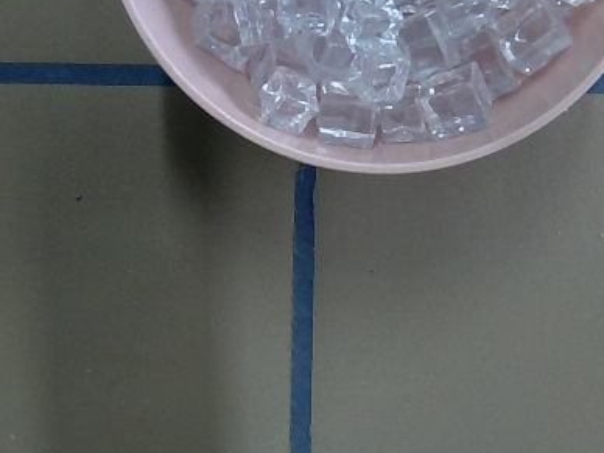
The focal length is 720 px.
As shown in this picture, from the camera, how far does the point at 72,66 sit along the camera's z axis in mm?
349

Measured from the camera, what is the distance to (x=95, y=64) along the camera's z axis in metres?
0.349

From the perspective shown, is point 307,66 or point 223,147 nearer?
point 307,66

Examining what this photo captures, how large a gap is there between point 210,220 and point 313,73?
0.324 ft

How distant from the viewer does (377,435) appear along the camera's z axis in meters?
0.353

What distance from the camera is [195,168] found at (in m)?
0.350

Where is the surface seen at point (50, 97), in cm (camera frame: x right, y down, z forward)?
(-12.1, -6.3, 35.0)

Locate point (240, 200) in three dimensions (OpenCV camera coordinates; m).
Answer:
(-0.030, -0.013, 0.350)

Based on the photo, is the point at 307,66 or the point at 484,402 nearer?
the point at 307,66

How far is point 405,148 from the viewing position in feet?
0.909

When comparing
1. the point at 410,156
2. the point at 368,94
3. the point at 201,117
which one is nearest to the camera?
the point at 410,156

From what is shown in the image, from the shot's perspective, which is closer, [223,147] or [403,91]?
[403,91]

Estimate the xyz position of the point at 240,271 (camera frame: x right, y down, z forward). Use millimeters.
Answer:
(-30, 22, 352)

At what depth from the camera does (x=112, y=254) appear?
0.353 metres

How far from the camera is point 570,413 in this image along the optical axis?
35.1 cm

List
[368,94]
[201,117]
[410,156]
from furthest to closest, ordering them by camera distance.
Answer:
[201,117] > [368,94] > [410,156]

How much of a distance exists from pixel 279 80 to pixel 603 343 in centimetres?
20.4

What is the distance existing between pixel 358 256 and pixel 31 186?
16.2cm

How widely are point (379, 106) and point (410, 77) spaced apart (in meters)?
0.017

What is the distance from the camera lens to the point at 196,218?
1.152ft

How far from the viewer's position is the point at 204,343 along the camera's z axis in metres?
0.353

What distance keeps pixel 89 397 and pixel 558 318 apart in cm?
23.1

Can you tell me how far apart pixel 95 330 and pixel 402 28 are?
20.3 cm
